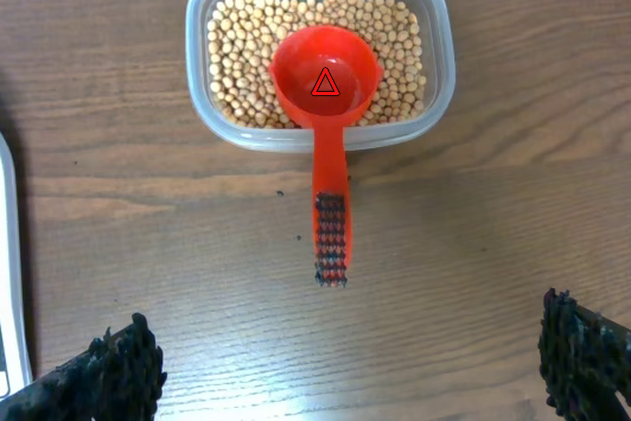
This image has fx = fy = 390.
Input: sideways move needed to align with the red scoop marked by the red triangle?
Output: That's 0.8 cm left.
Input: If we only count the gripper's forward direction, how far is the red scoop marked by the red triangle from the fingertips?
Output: About 17.6 cm, forward only.
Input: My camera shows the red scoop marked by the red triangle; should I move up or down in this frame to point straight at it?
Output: The answer is up.
